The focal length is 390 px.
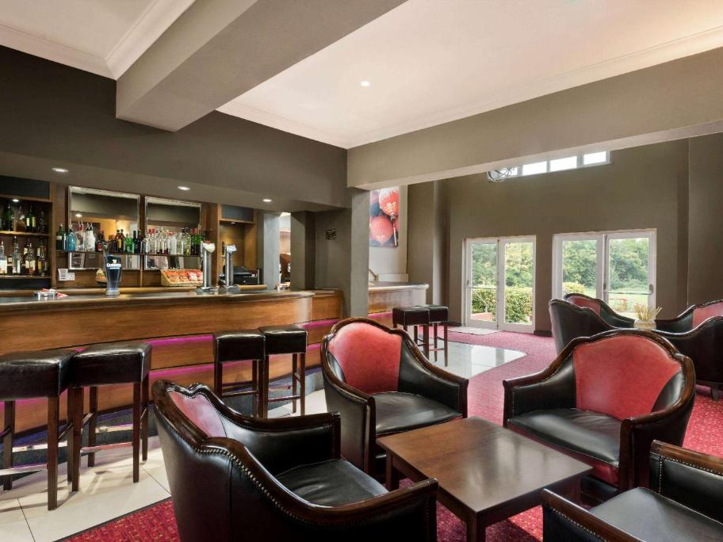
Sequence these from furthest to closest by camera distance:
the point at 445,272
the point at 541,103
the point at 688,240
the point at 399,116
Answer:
the point at 445,272 > the point at 688,240 > the point at 399,116 > the point at 541,103

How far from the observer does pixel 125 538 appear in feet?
6.61

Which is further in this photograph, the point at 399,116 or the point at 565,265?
the point at 565,265

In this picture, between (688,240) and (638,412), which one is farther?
(688,240)

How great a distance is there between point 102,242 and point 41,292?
273cm

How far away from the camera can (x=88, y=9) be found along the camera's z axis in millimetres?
2397

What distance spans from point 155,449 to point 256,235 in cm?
477

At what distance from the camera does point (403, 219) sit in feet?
33.1

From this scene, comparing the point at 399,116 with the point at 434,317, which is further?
the point at 434,317

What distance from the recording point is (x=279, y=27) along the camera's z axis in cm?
200

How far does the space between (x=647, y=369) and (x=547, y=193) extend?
268 inches

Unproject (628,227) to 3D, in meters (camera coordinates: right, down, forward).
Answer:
(5.07, -0.84, 7.41)

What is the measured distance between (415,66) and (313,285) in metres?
3.29

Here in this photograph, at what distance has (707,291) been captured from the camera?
20.2ft

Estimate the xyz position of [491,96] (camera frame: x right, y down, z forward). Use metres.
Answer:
(1.15, -1.56, 3.49)

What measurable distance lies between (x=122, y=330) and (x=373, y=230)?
6.70 meters

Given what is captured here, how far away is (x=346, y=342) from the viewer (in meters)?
2.93

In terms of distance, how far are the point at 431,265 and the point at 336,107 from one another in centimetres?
634

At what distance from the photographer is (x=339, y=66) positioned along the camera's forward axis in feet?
10.0

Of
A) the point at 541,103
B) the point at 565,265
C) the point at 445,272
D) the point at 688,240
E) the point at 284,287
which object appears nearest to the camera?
the point at 541,103

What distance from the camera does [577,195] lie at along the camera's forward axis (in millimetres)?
8044

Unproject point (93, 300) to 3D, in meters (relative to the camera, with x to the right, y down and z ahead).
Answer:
(-2.07, 0.23, 3.07)

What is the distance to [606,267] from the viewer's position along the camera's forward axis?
7804 mm
